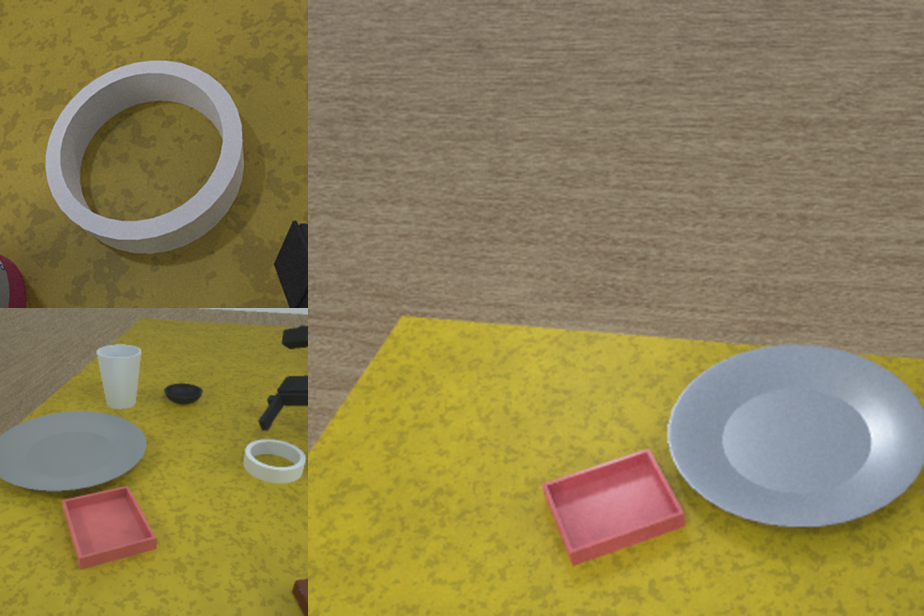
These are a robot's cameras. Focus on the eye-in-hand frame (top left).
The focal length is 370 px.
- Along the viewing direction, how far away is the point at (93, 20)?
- 25.0 cm
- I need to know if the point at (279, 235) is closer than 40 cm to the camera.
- yes
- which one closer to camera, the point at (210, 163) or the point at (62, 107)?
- the point at (210, 163)
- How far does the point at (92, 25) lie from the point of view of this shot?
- 24.7 cm
